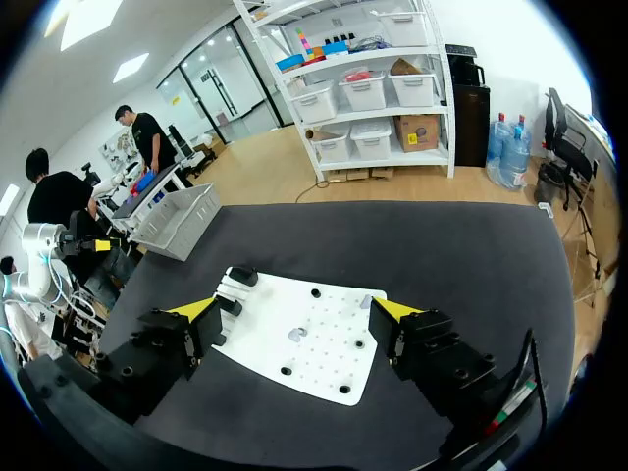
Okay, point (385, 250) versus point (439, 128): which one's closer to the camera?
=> Point (385, 250).
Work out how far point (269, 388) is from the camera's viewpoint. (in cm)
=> 21.9 cm.
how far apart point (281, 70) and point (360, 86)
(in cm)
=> 59.0 cm.
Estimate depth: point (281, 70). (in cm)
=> 117.2 cm.
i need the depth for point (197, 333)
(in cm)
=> 7.4 cm.
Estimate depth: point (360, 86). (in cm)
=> 105.0 cm.
